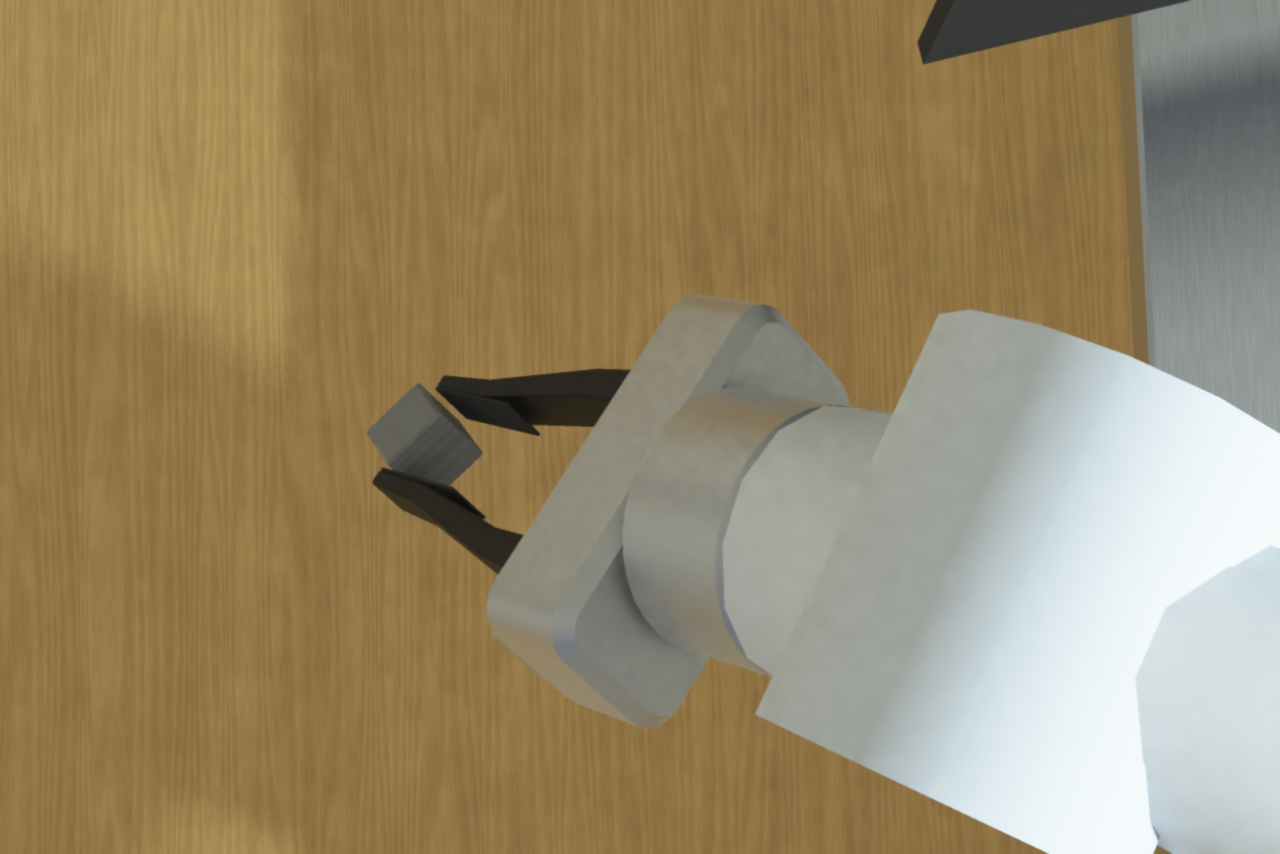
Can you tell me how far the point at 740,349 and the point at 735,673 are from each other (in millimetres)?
907

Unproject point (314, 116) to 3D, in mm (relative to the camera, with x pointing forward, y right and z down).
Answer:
(1541, -224, -214)

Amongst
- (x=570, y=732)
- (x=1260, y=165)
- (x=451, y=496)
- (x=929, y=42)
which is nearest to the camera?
(x=451, y=496)

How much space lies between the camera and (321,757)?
58.95 inches

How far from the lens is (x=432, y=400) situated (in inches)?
28.30

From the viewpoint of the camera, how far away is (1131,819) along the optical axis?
49.6 centimetres

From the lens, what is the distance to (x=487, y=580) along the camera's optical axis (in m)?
1.51

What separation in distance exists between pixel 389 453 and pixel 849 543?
0.23 meters

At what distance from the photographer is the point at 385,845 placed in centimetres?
149.2

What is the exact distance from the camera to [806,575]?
0.54 m

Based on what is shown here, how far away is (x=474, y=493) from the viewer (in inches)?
59.65

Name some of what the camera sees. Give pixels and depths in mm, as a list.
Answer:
- cube (424, 439): 711 mm

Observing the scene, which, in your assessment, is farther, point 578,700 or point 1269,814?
point 578,700

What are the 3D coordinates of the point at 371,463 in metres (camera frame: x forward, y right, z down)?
(1.517, -0.182, 0.025)

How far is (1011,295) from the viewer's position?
1529 millimetres

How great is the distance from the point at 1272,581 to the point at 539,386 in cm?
26.3

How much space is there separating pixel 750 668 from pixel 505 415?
155mm
